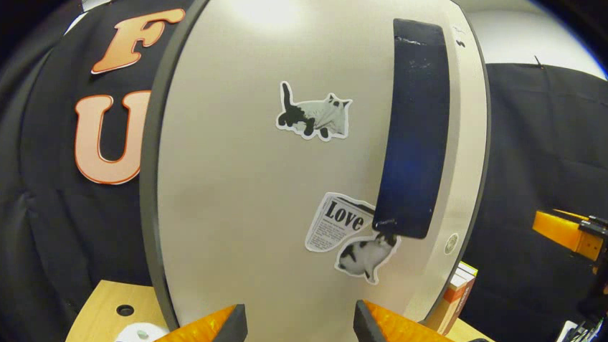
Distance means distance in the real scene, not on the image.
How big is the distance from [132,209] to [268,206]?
567 mm

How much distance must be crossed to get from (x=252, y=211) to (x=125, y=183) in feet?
1.819

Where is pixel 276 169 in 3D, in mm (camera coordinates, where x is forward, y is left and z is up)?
(181, 22, 2)

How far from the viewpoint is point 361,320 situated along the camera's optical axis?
0.373 ft

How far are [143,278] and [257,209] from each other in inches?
26.52

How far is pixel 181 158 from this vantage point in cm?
16.4

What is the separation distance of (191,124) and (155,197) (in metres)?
0.074

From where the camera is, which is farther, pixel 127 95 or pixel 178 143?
pixel 127 95

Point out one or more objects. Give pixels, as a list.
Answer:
- dark handle (415, 129)

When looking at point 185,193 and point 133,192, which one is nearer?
point 185,193

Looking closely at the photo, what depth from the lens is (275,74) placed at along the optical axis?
0.175 metres

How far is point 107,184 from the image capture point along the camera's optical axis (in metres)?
0.474

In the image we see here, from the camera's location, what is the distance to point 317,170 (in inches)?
7.37

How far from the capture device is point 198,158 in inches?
6.60

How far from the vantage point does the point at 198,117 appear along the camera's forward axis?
0.165 metres

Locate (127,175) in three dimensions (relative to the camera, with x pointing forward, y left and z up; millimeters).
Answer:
(498, 486, 8)

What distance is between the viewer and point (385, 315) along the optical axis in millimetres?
108

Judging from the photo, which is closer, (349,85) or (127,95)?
(349,85)
